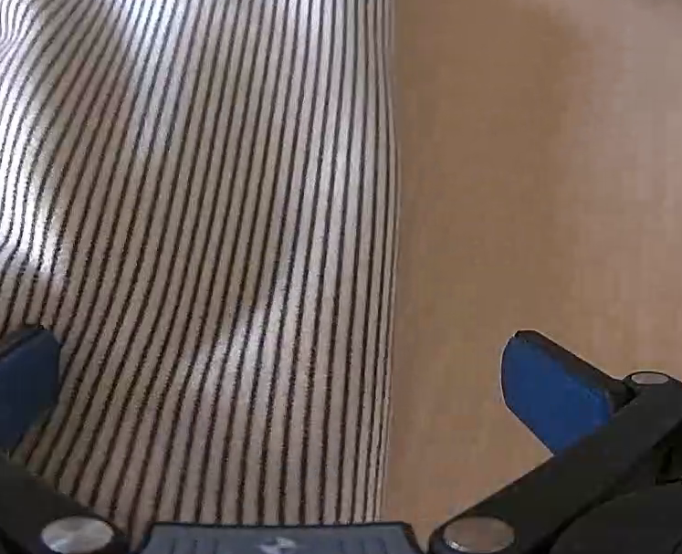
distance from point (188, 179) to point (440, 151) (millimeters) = 116
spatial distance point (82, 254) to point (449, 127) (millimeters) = 164
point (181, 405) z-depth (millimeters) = 144
